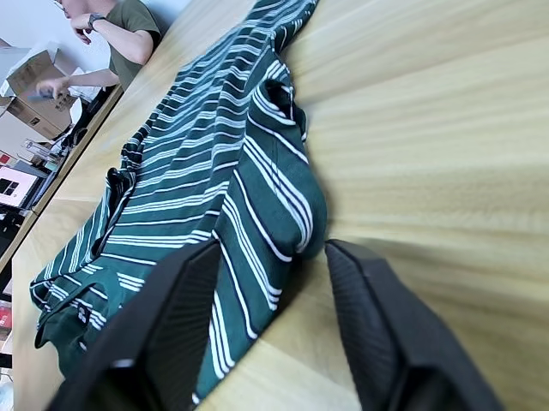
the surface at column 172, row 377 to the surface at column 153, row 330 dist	1.4 cm
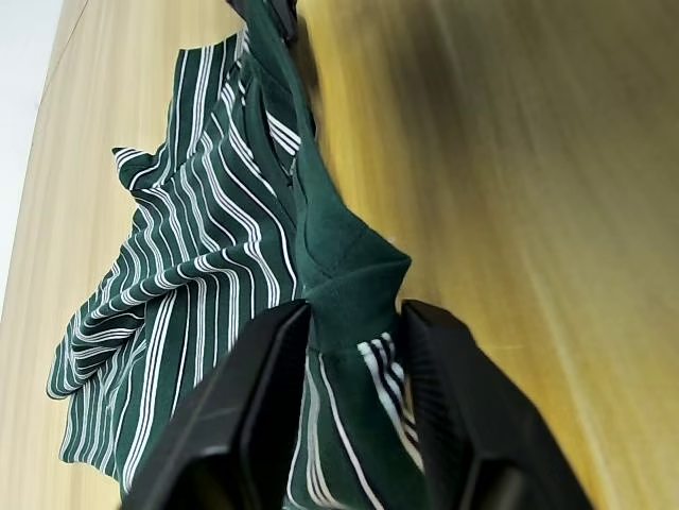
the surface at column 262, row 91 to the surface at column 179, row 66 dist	15.2 cm
